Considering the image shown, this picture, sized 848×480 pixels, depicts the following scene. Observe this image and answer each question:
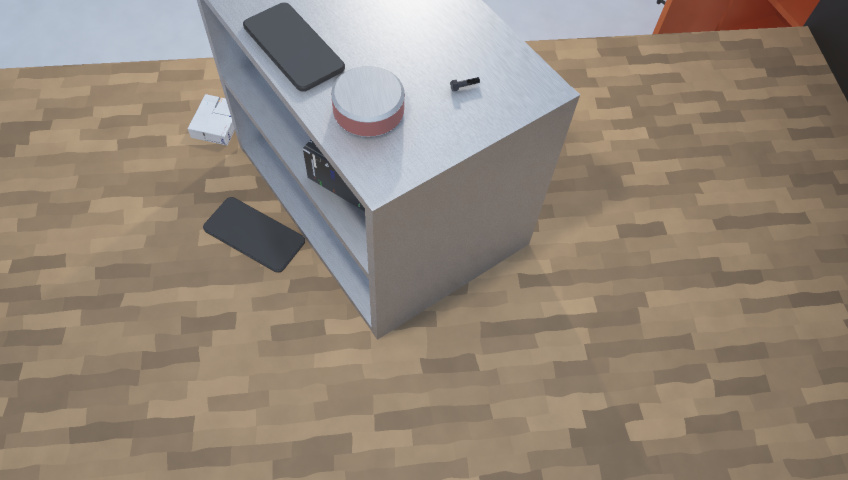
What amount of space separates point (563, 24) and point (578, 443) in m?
1.733

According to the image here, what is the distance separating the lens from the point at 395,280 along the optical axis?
38.32 inches

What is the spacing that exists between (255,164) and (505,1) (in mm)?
1512

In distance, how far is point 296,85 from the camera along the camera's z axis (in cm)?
86.2

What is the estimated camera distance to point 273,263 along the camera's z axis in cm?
115.8

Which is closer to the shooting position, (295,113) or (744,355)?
(295,113)

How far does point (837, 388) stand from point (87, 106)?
1354mm

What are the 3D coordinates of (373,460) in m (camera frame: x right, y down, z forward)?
(-0.072, 0.313, 1.017)

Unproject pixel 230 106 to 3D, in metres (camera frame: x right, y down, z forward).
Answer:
(-0.315, -0.218, 1.168)

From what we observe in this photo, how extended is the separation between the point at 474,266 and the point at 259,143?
17.72 inches

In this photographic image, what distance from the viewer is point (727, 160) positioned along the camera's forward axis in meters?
1.312

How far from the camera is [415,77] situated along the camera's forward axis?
0.886 m

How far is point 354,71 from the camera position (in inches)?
33.08

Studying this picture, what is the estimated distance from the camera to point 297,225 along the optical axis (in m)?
1.195

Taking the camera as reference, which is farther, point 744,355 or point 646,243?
point 646,243

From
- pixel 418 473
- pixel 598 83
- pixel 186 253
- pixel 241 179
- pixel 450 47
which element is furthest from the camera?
pixel 598 83

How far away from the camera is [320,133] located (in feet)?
2.745
